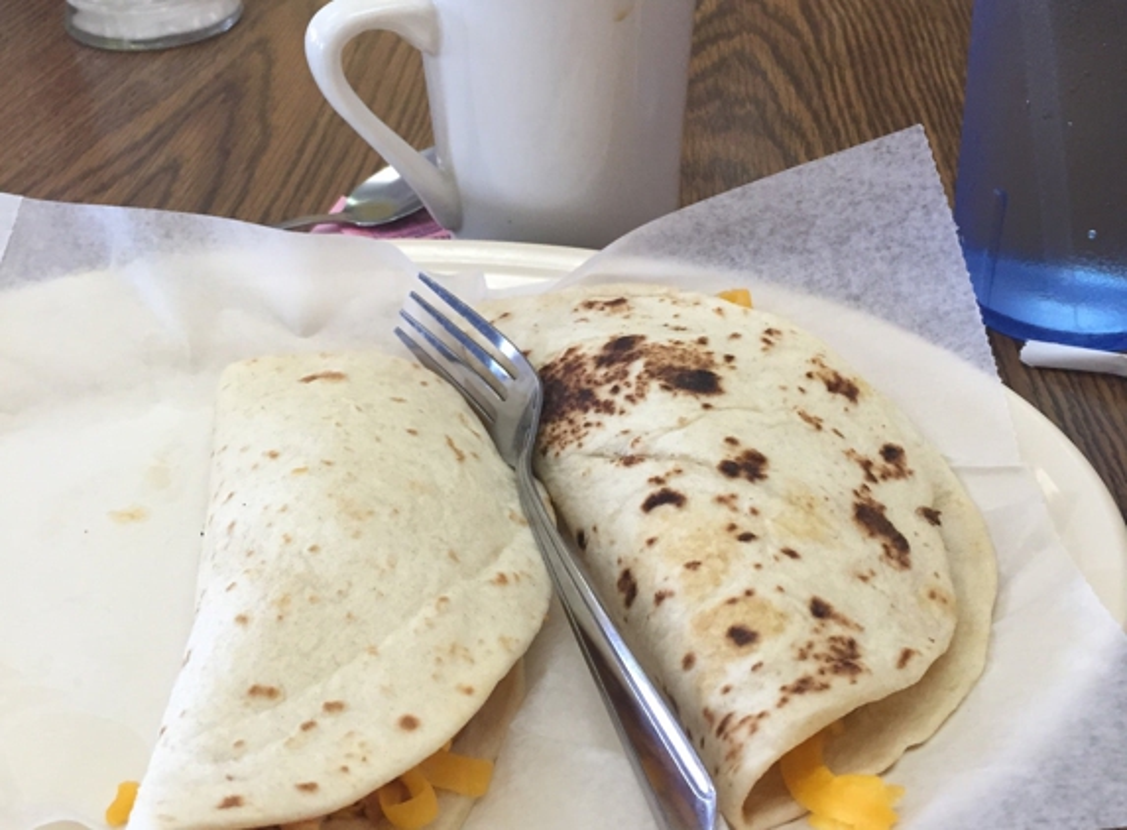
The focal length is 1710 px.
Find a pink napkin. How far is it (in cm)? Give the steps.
Pixel: (390, 229)
Opposite edges: (313, 227), (449, 233)
Apparent size = √((449 − 313)² + (233 − 227)²) = 136 px
True size ≈ 5.6 cm
Depth = focal length × true size ÷ apparent size = 1710 × 5.6 ÷ 136 = 70.4 cm
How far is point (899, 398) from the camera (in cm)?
58.6
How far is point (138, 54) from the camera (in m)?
0.87
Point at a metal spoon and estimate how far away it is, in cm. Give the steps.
Pixel: (370, 201)
Opposite edges: (280, 229), (433, 162)
Apparent size = √((433 − 280)² + (229 − 162)²) = 167 px
True size ≈ 6.9 cm
Depth = focal length × true size ÷ apparent size = 1710 × 6.9 ÷ 167 = 70.7 cm
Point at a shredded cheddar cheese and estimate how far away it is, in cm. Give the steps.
Pixel: (459, 773)
Opposite edges: (419, 764), (490, 779)
Apparent size = √((490 − 419)² + (779 − 764)²) = 73 px
True size ≈ 2.0 cm
Depth = focal length × true size ÷ apparent size = 1710 × 2.0 ÷ 73 = 46.8 cm
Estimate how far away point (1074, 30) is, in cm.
55.8
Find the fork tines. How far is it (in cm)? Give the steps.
Pixel: (461, 349)
Opposite edges: (410, 296), (506, 398)
Apparent size = √((506 − 410)² + (398 − 296)²) = 140 px
True size ≈ 4.9 cm
Depth = focal length × true size ÷ apparent size = 1710 × 4.9 ÷ 140 = 59.9 cm
